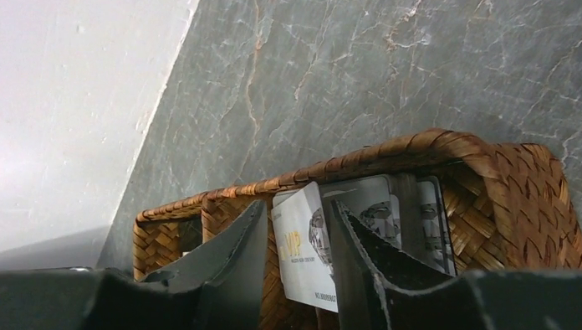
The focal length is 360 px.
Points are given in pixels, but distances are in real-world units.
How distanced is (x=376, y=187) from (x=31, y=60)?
35.2 centimetres

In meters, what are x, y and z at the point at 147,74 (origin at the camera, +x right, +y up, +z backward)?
(-0.160, 0.102, -0.409)

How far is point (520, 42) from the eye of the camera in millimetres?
155

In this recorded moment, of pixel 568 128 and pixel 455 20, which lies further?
pixel 455 20

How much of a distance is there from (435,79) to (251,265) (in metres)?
0.14

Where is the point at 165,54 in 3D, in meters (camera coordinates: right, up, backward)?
(-0.137, 0.121, -0.401)

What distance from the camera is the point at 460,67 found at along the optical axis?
0.17 metres

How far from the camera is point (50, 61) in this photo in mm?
352

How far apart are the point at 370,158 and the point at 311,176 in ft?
0.11

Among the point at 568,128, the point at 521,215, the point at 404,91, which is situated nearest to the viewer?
the point at 521,215

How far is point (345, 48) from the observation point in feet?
0.75

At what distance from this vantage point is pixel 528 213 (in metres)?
0.10

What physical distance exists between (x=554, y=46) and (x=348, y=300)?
0.14m

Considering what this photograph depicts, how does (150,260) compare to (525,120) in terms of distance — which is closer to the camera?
(525,120)

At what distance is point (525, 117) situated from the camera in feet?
0.50

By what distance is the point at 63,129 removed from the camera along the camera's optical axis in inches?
16.28

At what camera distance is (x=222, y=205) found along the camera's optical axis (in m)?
0.20

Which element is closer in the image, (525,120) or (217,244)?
(217,244)

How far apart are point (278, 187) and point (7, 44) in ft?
1.02

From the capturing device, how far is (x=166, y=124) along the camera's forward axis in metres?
0.43

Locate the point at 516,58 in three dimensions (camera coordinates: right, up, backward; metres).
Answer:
(0.100, 0.047, -0.156)

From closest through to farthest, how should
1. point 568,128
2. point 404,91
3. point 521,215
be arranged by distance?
point 521,215 → point 568,128 → point 404,91

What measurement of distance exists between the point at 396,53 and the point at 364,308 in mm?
164
